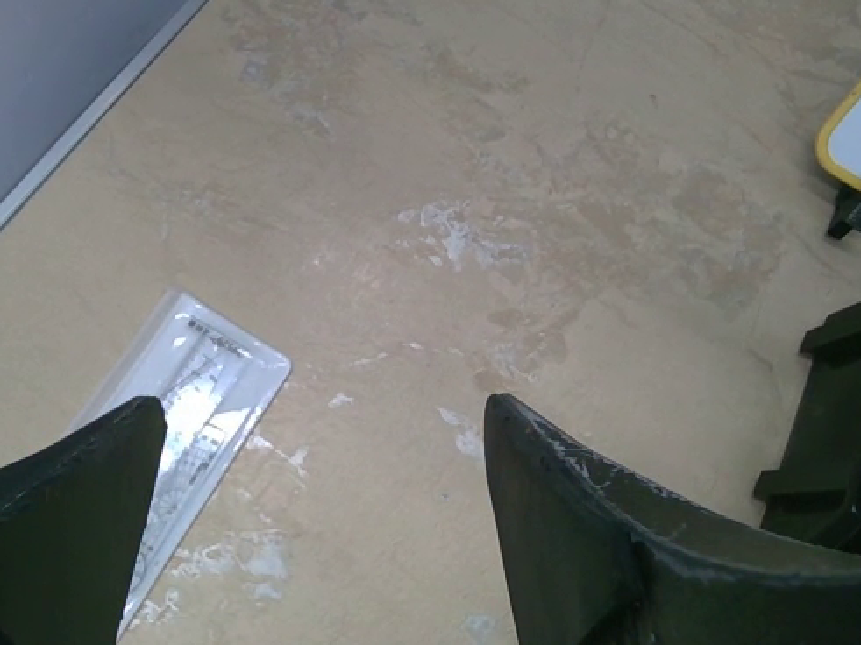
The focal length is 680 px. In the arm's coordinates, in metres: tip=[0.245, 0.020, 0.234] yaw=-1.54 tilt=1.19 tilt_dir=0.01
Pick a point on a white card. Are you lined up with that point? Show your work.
White card: pixel (185, 416)
Going straight down, the gripper lands at: (318, 491)
Error right in the image: about -0.071 m
Error up in the image: about 0.037 m
Image right, in the arm's axes = (cos(yaw), sin(yaw)) = (cos(-1.54), sin(-1.54)) = (0.031, -1.000)
Image up, in the arm's axes = (-sin(yaw), cos(yaw)) = (1.000, 0.031)
Move = error right * image right + error up * image up = -0.071 * (0.031, -1.000) + 0.037 * (1.000, 0.031) = (0.035, 0.072) m
Goal = tip + move = (0.245, 0.020) + (0.035, 0.072) = (0.280, 0.092) m
Length of the move = sqrt(0.035^2 + 0.072^2) = 0.080 m
Lined up (within 0.02 m)? 0.080 >= 0.02, so no
